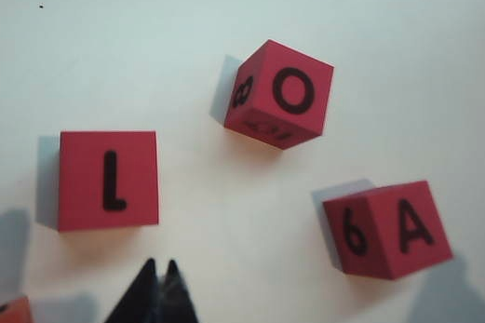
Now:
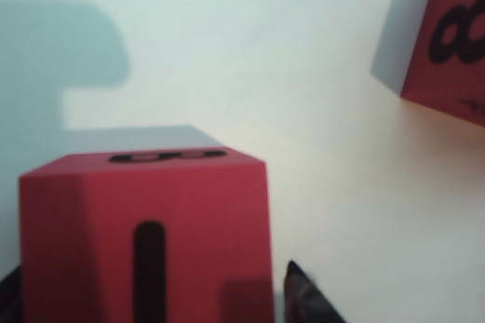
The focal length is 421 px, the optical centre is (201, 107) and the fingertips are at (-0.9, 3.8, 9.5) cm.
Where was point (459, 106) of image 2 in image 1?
[245, 127]
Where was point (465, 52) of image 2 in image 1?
[241, 101]
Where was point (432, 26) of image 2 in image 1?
[234, 93]
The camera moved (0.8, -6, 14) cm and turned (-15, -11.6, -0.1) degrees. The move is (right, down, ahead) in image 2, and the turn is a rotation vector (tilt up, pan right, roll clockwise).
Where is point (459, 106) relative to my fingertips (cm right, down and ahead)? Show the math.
In image 1: (245, 127)
Lens distortion: small
With the camera's turn undone = (245, 127) rotated by (15, 11.6, 0.1) degrees = (337, 14)
Shift in x = 337 − 459 = -122 px
Pixels from centre = 337 − 201 = 136 px
Depth = (focal length × move right − pixels from centre × move ahead) ÷ shift = (421 × 0.8 − 136 × 14) ÷ (-122) = (336.8 − 1904) ÷ (-122) = -1567.2 ÷ (-122) = 12.8 cm
Right of the camera = (x − centre x) × depth ÷ focal length = (459 − 201) × 12.8 ÷ 421 = 7.8 cm
Down from the camera = (y − centre y) × depth ÷ focal length = (106 − 107) × 12.8 ÷ 421 = 0.0 cm
Offset = (right, down, depth) − fingertips = (7.8, 0.0, 12.8) − (-0.9, 3.8, 9.5) = (8.7, -3.8, 3.3) cm
If I closed now, would that point be between the fingertips? no
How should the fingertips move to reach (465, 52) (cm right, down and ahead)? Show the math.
In image 1: (241, 101)
Lens distortion: small
With the camera's turn undone = (241, 101) rotated by (15, 11.6, 0.1) degrees = (334, -15)
Shift in x = 334 − 465 = -131 px
Pixels from centre = 334 − 201 = 133 px
Depth = (focal length × move right − pixels from centre × move ahead) ÷ shift = (421 × 0.8 − 133 × 14) ÷ (-131) = (336.8 − 1862) ÷ (-131) = -1525.2 ÷ (-131) = 11.6 cm
Right of the camera = (x − centre x) × depth ÷ focal length = (465 − 201) × 11.6 ÷ 421 = 7.3 cm
Down from the camera = (y − centre y) × depth ÷ focal length = (52 − 107) × 11.6 ÷ 421 = -1.5 cm
Offset = (right, down, depth) − fingertips = (7.3, -1.5, 11.6) − (-0.9, 3.8, 9.5) = (8.2, -5.3, 2.1) cm
If I closed now, would that point be between the fingertips? no
